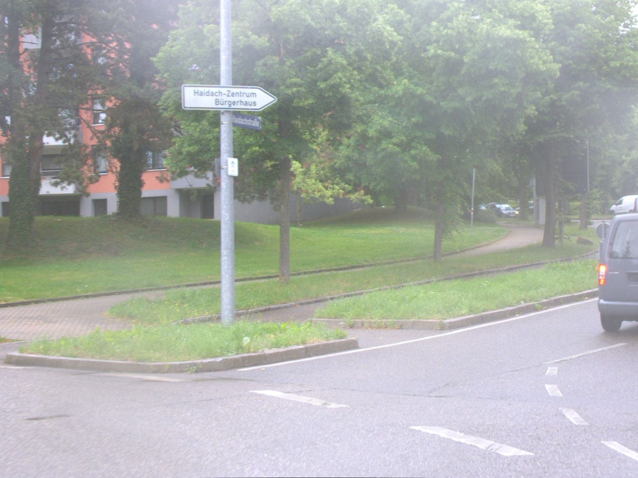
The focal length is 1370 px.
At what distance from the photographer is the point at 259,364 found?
16314 mm

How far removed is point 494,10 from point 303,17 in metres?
11.0

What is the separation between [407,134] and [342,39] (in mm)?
6558

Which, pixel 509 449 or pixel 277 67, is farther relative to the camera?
pixel 277 67

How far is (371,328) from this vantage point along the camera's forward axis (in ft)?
75.2

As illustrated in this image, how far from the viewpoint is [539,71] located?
3698cm

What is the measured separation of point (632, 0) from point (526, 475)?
135 feet

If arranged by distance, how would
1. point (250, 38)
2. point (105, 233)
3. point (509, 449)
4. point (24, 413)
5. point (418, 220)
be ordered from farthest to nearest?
point (418, 220) > point (105, 233) > point (250, 38) > point (24, 413) > point (509, 449)

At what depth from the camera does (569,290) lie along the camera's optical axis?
1044 inches

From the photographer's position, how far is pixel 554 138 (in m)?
46.1

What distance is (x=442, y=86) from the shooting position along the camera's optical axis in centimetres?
3871

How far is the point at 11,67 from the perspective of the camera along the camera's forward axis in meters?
39.9

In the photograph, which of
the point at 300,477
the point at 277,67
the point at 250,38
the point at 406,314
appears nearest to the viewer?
the point at 300,477

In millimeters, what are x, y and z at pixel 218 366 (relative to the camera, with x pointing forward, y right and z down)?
(15850, -1169, 1469)

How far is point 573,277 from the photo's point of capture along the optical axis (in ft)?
93.1

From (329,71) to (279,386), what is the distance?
57.5 feet

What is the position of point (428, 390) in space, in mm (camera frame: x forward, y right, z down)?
(13825, 1109, 1529)

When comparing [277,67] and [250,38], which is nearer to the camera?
[250,38]

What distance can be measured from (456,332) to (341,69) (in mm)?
10565

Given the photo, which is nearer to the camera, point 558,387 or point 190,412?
point 190,412

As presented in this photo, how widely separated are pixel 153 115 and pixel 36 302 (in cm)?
1200

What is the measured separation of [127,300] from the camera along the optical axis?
2934cm

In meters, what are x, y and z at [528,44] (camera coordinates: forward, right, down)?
(36.91, 5.67, -5.23)
